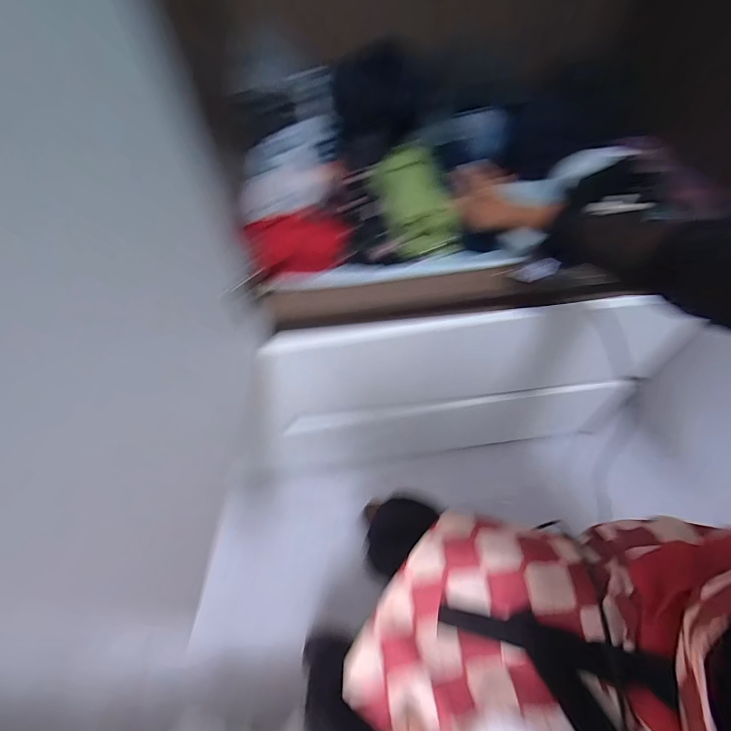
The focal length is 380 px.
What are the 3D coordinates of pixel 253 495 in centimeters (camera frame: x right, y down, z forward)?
(-27.5, 31.9, 92.7)

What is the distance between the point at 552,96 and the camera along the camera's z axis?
658 millimetres

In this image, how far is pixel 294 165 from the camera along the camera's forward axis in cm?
63.0

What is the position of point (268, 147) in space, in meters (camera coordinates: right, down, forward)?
(-0.164, -0.368, 0.640)

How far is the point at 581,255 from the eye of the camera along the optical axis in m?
0.538

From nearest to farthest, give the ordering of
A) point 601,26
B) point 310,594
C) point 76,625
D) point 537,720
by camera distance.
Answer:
1. point 537,720
2. point 601,26
3. point 76,625
4. point 310,594

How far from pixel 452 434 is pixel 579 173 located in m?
0.639

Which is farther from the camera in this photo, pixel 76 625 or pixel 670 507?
pixel 670 507

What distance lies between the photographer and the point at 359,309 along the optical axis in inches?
22.85

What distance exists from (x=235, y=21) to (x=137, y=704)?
1.185m

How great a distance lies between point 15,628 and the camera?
639 mm

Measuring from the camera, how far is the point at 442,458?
0.999 m

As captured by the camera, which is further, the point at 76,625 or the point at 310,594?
the point at 310,594

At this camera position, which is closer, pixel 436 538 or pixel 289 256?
pixel 436 538

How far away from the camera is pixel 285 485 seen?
954 mm

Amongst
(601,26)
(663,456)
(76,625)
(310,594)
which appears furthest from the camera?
(310,594)

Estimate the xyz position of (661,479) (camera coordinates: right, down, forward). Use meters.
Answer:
(0.633, 0.244, 0.810)

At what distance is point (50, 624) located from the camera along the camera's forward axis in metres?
0.667

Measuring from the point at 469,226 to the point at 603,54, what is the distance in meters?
0.475

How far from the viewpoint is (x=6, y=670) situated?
1.974 feet

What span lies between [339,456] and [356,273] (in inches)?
21.98

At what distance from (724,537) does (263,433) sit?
2.718ft

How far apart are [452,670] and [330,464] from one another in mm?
629
